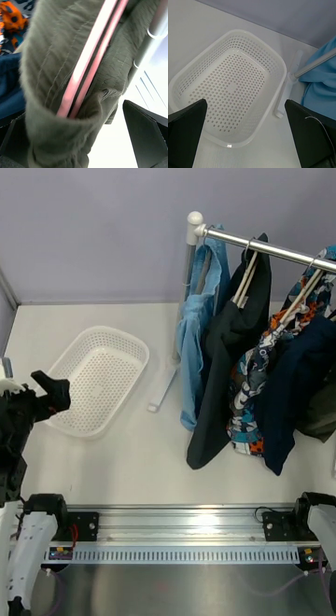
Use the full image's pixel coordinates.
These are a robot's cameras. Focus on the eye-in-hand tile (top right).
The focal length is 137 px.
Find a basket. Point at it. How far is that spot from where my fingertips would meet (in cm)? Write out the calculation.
Where the fingertips would meet: pixel (246, 103), depth ≈ 14.9 cm
Basket: pixel (240, 32), depth ≈ 46.6 cm
Forward = object depth - fingertip depth = 46.6 - 14.9 = 31.7 cm
Right of the fingertips ≈ -2.4 cm
Down from the fingertips ≈ -20.0 cm
Total distance = sqrt(forward^2 + right^2 + down^2) = sqrt(31.7^2 + (-2.4)^2 + (-20.0)^2) = 37.6 cm
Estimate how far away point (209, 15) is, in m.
0.564
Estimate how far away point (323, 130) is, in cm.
7.7
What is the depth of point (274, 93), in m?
0.405
